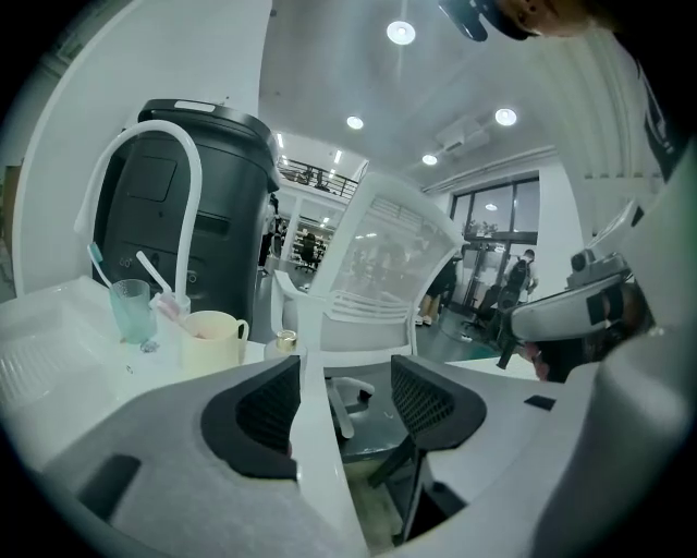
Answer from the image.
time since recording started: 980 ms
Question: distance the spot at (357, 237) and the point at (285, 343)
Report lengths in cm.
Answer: 27.0cm.

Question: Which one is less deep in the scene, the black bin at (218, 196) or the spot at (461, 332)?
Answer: The black bin at (218, 196).

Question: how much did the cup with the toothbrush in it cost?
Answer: can't tell from the photo

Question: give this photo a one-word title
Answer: washbasin

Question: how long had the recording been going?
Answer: 980 ms

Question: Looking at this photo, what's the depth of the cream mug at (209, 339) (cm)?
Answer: 16.6cm.

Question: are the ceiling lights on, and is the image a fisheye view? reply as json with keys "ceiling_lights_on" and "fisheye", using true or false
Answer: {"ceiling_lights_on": true, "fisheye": true}

